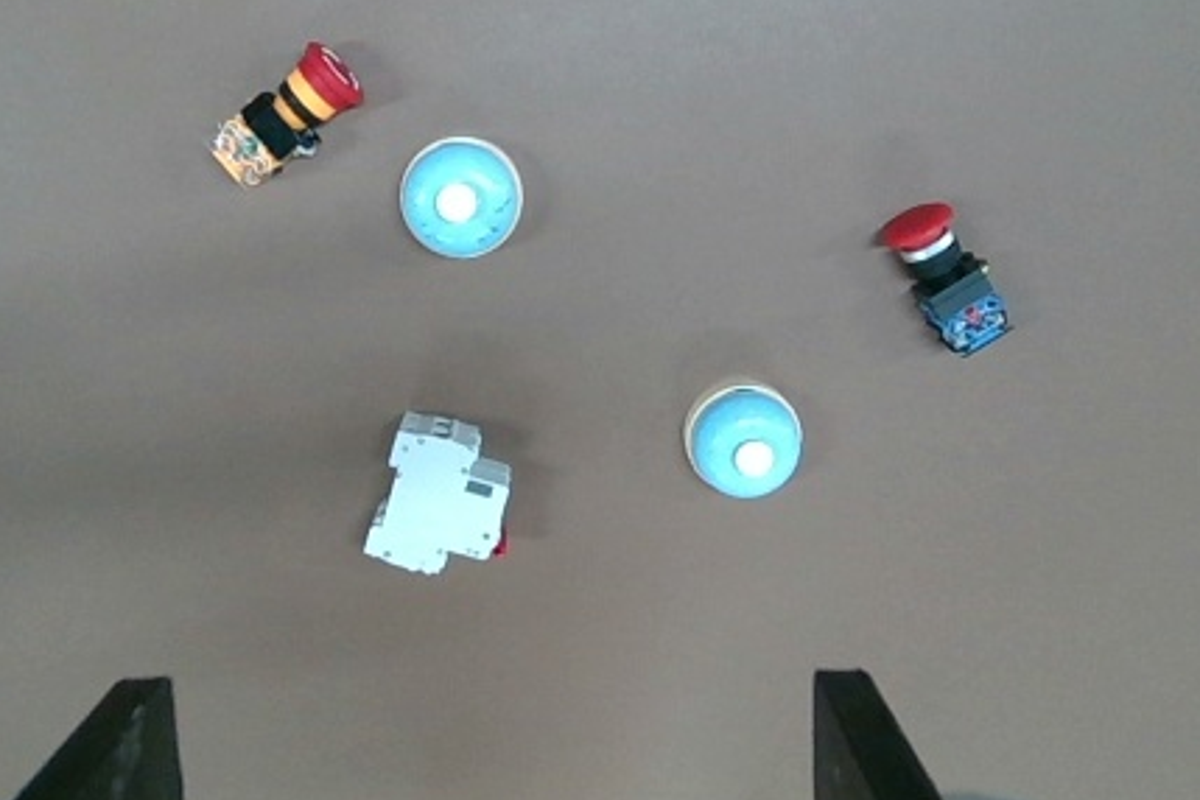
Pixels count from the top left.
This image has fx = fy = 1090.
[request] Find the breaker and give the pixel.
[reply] column 437, row 493
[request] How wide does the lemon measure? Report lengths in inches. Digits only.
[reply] no lemon visible
